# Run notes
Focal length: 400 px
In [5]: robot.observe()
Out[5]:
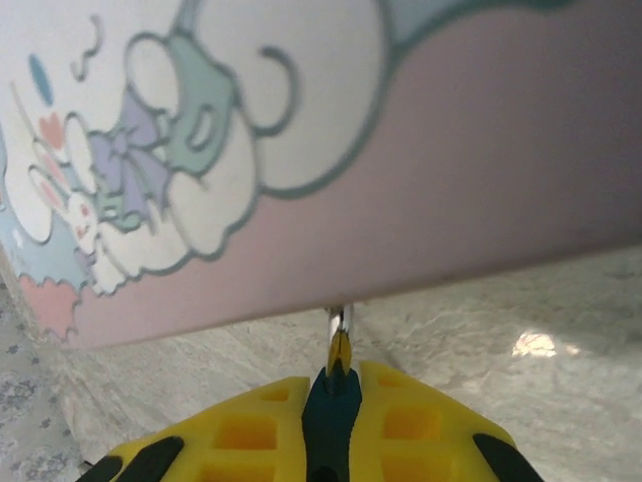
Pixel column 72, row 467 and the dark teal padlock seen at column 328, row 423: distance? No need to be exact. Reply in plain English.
The straight-line distance between pixel column 72, row 467 and the dark teal padlock seen at column 328, row 423 is 27 inches.
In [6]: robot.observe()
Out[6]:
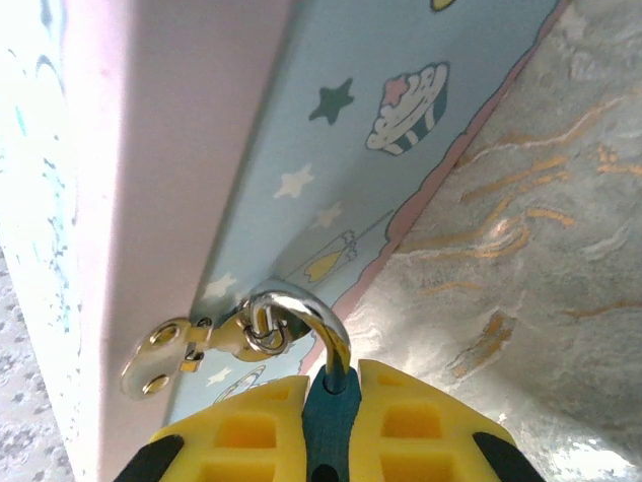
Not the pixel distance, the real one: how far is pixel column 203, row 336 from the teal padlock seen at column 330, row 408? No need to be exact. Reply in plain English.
Pixel column 203, row 336 and the teal padlock seen at column 330, row 408 are 1 inch apart.
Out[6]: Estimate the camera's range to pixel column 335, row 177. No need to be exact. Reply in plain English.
Looking through the camera, pixel column 335, row 177 is about 3 inches away.
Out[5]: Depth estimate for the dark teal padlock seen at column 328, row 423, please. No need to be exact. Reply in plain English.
The distance from the camera to the dark teal padlock seen at column 328, row 423 is 3 inches.
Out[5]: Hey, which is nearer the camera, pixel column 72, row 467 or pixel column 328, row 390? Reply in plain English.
Between pixel column 328, row 390 and pixel column 72, row 467, the nearer to the camera turns out to be pixel column 328, row 390.
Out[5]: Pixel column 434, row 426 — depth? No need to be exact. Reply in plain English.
Pixel column 434, row 426 appears at a camera distance of 3 inches.
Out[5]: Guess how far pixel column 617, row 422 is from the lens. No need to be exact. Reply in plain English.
The image puts pixel column 617, row 422 at a depth of 4 inches.
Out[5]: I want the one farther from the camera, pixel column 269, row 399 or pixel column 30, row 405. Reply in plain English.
Between pixel column 269, row 399 and pixel column 30, row 405, the object deeper in the scene is pixel column 30, row 405.
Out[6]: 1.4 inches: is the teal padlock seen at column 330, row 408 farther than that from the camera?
Yes.
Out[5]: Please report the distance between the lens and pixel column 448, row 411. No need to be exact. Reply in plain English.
The depth of pixel column 448, row 411 is 3 inches.
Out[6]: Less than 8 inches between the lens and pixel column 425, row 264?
Yes.
